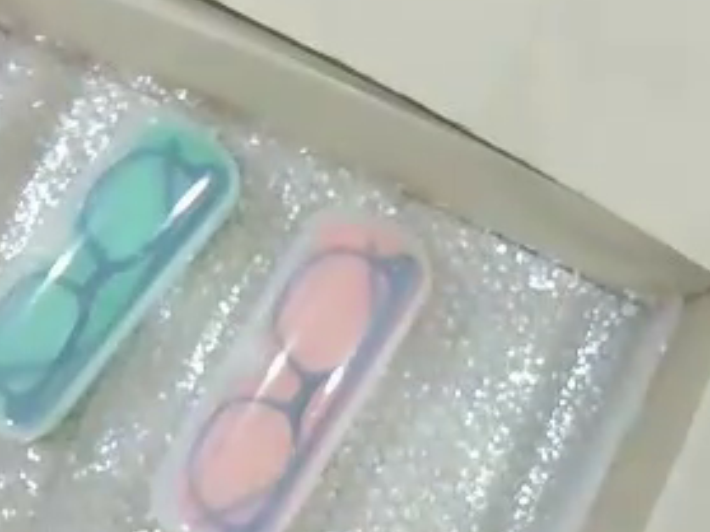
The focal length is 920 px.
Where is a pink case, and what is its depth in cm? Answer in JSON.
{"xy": [347, 291], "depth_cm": 41.7}
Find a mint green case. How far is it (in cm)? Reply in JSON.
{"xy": [54, 316], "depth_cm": 40.7}
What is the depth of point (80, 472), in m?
0.41
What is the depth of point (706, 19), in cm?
34.1
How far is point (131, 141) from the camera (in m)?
0.41
